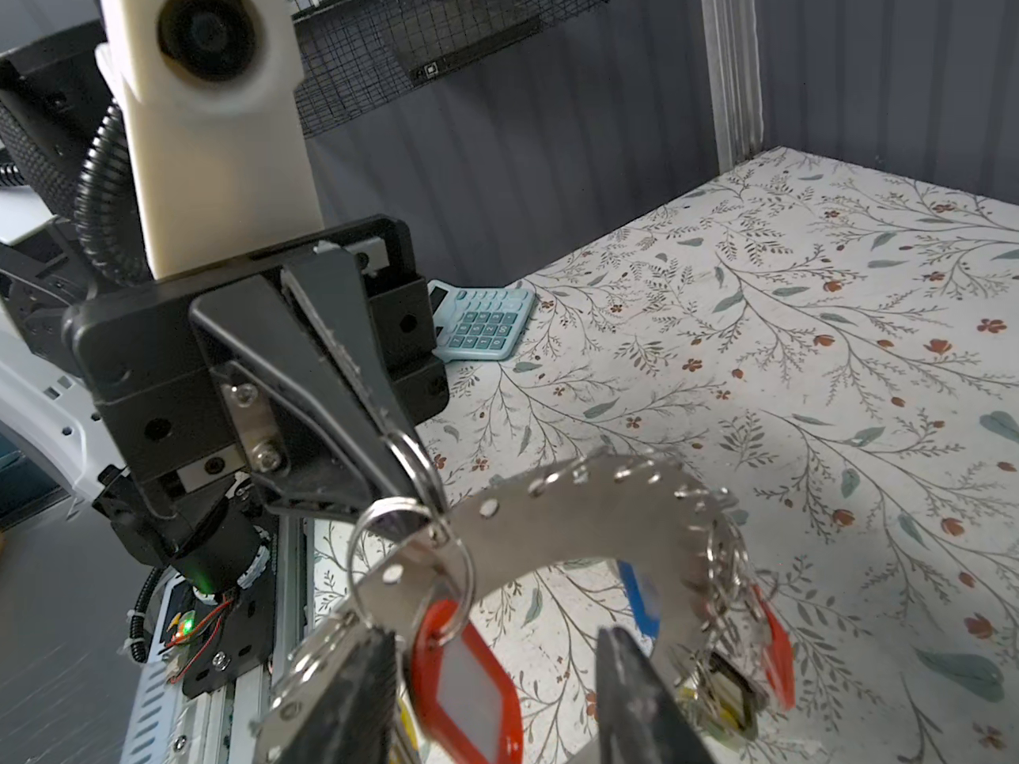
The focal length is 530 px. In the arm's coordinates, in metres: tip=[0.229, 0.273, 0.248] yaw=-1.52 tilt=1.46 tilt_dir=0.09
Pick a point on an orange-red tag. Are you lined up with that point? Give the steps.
Orange-red tag: at (468, 710)
Where the gripper would land if lowered vertically: below the picture
Gap right in the picture ≈ -0.010 m
Gap up in the picture ≈ 0.000 m
Picture right, in the arm's axes = (cos(yaw), sin(yaw)) = (cos(-1.52), sin(-1.52)) = (0.051, -0.999)
Picture up, in the arm's axes = (-sin(yaw), cos(yaw)) = (0.999, 0.051)
Move = gap right × picture right + gap up × picture up = -0.010 × (0.051, -0.999) + 0.000 × (0.999, 0.051) = (-0.001, 0.010) m
Goal = tip + move = (0.229, 0.273) + (-0.001, 0.010) = (0.228, 0.283) m
Length of the move = √((-0.001)² + 0.010²) = 0.010 m
Lined up (within 0.02 m)? 0.010 < 0.02, so yes
